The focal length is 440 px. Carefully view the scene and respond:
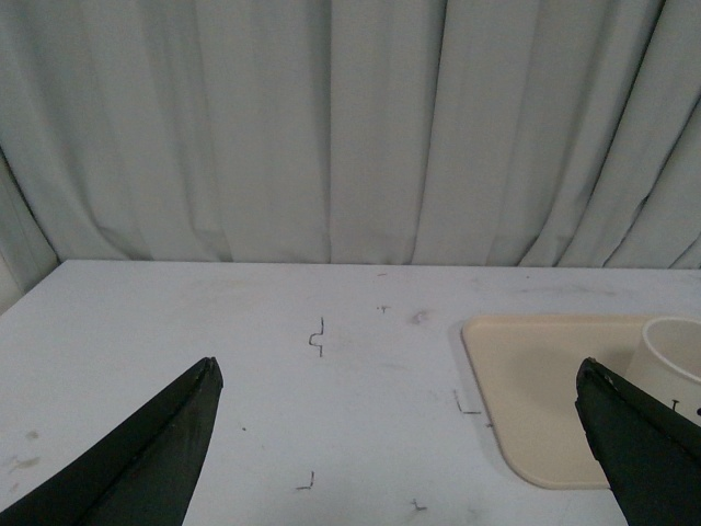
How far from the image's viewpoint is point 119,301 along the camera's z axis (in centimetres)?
56.8

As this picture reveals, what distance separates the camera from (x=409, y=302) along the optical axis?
1.893 feet

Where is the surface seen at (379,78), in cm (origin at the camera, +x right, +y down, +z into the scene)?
(3.3, -21.2, 48.4)

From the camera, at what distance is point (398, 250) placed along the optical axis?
63.4 cm

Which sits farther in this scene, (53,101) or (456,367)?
(53,101)

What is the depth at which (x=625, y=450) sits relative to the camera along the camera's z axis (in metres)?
0.083

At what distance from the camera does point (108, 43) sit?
46.0 centimetres

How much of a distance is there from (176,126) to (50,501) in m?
0.533

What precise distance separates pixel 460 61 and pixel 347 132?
0.477 feet

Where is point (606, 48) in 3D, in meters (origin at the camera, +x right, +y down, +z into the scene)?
(0.277, -0.239, 0.469)

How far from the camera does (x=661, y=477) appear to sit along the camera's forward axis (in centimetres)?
7.6

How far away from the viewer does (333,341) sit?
1.668 ft

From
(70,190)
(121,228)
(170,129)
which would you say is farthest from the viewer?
(121,228)

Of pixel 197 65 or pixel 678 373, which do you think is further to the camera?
pixel 197 65

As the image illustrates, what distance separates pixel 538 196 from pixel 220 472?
0.503 metres

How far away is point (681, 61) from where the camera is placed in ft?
1.529

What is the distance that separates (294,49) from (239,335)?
1.072 feet
